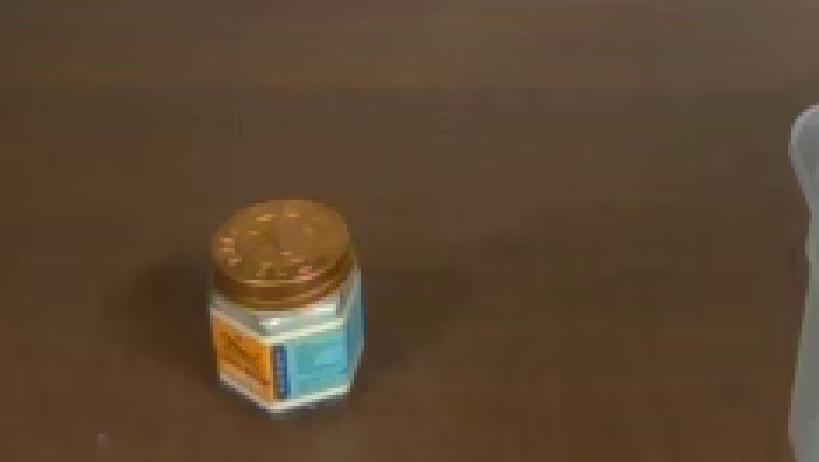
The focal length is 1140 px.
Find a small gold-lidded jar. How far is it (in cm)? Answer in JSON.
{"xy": [288, 278], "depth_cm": 31.9}
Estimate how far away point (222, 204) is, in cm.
42.8
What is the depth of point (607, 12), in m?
0.574
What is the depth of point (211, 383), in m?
0.347
